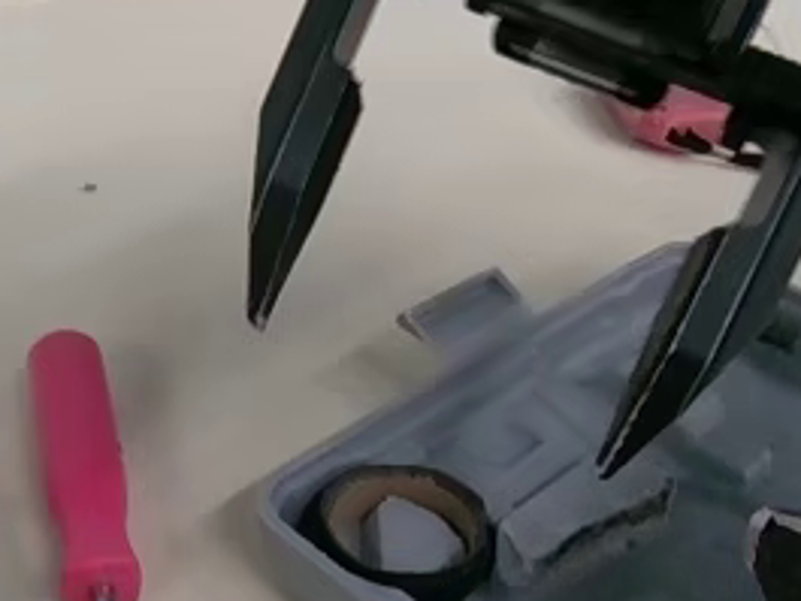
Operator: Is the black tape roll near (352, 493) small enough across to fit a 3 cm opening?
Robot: no
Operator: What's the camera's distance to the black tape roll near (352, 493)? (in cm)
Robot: around 28.2 cm
